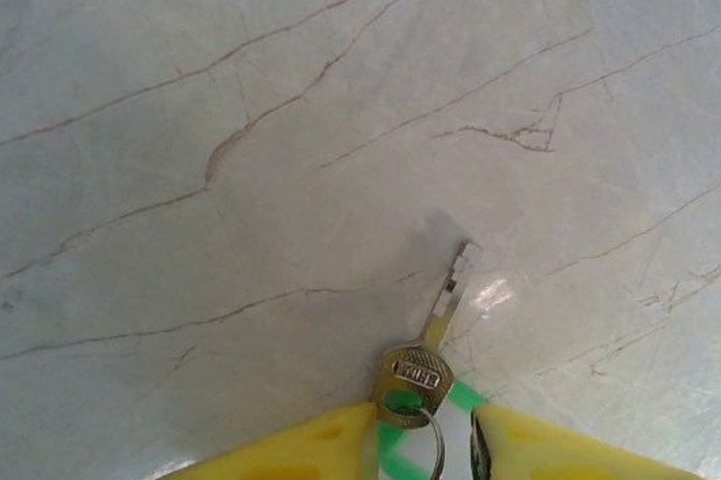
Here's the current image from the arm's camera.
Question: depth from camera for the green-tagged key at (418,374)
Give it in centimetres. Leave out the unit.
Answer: 9.6

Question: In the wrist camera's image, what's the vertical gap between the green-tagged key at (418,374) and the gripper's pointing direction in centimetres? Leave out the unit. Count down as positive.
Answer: -0.7

